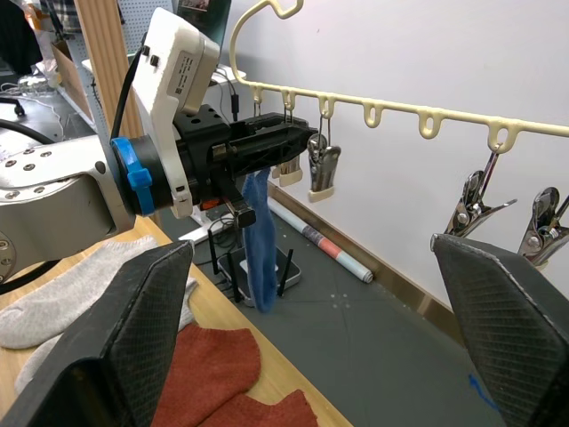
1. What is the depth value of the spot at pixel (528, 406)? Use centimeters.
6.6 centimeters.
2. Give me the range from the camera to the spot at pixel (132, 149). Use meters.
0.209 meters.
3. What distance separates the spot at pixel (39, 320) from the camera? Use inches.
14.2 inches.
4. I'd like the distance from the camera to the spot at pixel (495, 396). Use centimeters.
7.6 centimeters.
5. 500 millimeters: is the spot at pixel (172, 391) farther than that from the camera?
No.
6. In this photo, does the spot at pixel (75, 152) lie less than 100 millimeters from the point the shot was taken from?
No.
